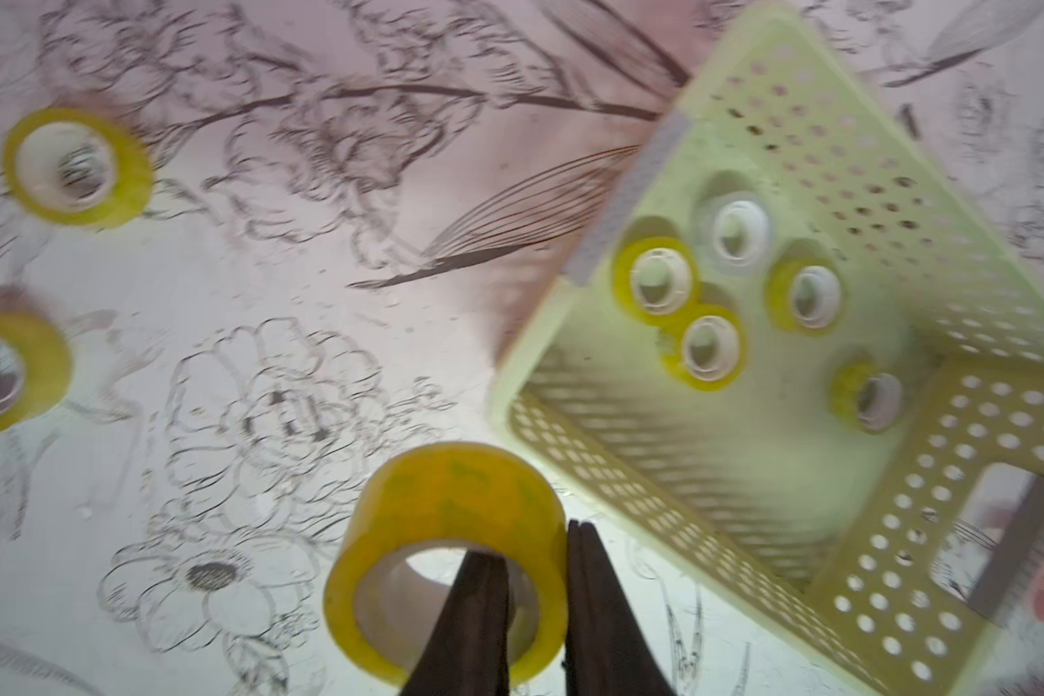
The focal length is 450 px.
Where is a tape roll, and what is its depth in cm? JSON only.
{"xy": [75, 163], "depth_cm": 20.9}
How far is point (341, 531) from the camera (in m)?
0.24
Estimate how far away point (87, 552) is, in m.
0.22
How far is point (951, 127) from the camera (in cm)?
30.7
